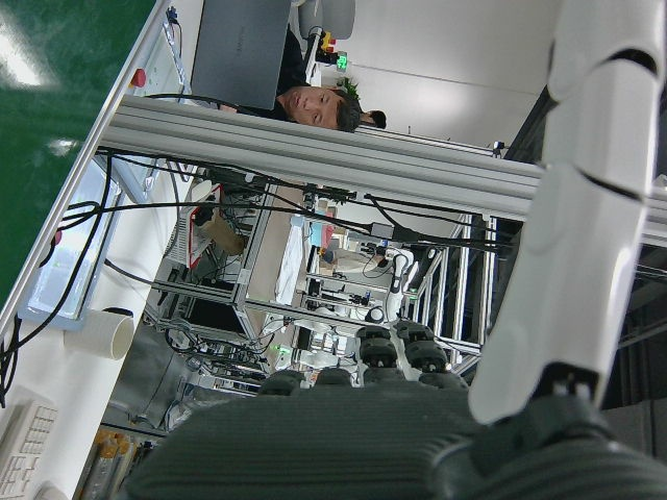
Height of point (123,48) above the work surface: 0 cm
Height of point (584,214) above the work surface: 26 cm
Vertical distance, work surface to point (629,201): 26 cm
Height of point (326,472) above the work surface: 22 cm
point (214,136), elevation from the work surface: 4 cm
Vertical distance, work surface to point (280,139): 11 cm
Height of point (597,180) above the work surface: 26 cm
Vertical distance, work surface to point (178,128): 0 cm
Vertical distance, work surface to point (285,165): 12 cm
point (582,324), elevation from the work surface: 25 cm
